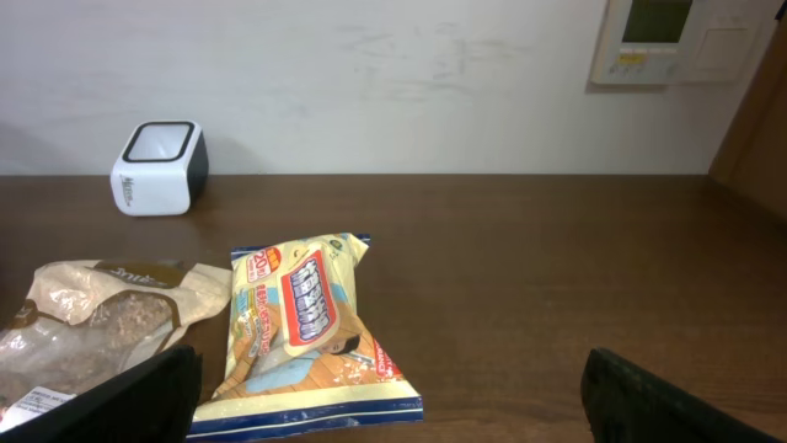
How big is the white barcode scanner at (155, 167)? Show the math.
Actual size: about 11.7 cm
Edge pixels: (113, 167), (208, 167)
Size in the image = 208 - 113 = 95 px
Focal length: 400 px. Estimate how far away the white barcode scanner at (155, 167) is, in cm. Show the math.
Depth = focal length * actual size / size in the image = 400 * 11.7 / 95 = 49.3 cm
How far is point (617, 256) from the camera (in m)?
0.450
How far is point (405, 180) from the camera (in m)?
0.622
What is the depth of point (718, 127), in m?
0.642
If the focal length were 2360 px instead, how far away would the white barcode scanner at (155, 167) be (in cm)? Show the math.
Depth = focal length * actual size / size in the image = 2360 * 11.7 / 95 = 290.7 cm
